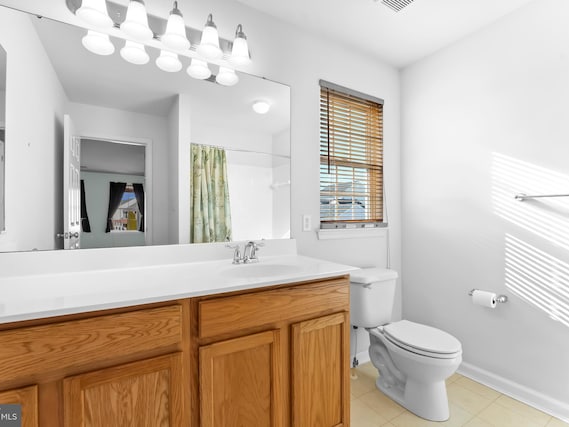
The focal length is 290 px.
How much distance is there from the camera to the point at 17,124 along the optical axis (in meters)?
1.15

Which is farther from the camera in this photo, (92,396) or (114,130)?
(114,130)

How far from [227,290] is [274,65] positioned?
1.48 metres

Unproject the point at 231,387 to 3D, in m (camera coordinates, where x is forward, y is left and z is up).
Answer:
(1.08, 0.20, -0.66)

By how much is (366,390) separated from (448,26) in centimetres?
252

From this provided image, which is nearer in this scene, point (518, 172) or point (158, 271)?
point (158, 271)

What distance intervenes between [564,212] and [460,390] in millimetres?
1259

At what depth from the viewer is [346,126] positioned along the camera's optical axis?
2.21 m

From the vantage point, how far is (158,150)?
1.47 meters

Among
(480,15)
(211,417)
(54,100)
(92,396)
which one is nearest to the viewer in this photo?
(92,396)

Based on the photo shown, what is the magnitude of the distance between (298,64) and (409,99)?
1.09 meters

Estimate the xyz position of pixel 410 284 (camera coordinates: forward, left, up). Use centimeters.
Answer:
(247, -106, -60)

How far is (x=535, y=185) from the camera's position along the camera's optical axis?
5.87 feet

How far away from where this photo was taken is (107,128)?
135cm

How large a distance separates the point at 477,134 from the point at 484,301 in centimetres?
112

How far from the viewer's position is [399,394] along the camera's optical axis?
182cm

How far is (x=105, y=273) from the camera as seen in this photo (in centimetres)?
124

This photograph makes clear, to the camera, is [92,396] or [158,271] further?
[158,271]

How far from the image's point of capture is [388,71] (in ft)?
8.07

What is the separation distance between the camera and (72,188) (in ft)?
4.20

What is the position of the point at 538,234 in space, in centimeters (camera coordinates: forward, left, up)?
(177, -150, -12)

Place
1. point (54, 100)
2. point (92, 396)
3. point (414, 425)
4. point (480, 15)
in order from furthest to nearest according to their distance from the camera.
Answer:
point (480, 15)
point (414, 425)
point (54, 100)
point (92, 396)

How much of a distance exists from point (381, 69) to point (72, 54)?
2.15 metres
